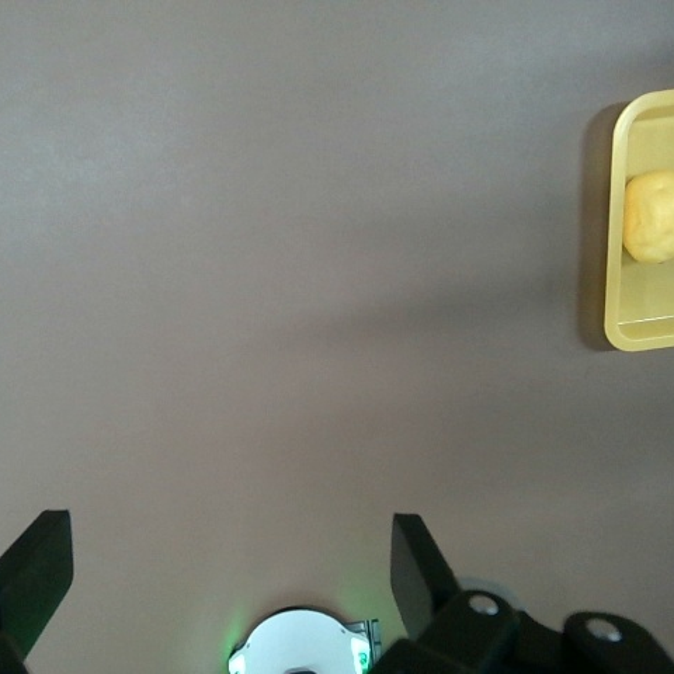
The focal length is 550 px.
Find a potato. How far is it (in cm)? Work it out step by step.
Location: (659, 214)
Edges: (660, 170), (660, 261)
Size in pixels = 261 − 170 = 91 px
Real size ≈ 9.1 cm
Depth = focal length × real size / size in pixels = 550 × 9.1 / 91 = 55.0 cm
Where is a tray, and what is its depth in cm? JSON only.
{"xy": [670, 333], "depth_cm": 59.3}
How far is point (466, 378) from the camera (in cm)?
61.2
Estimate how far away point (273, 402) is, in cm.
61.6
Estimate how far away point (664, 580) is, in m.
0.687
